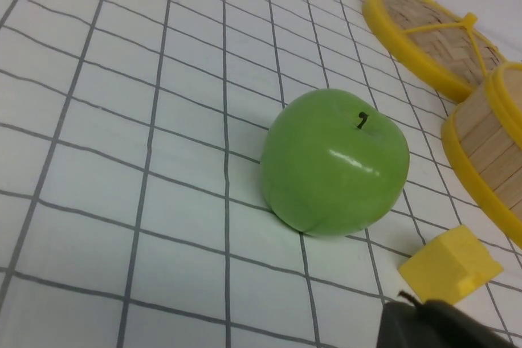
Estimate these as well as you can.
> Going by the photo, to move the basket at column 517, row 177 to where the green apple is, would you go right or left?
Left
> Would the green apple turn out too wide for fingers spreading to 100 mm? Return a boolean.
False
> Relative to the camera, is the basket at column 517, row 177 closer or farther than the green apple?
Farther
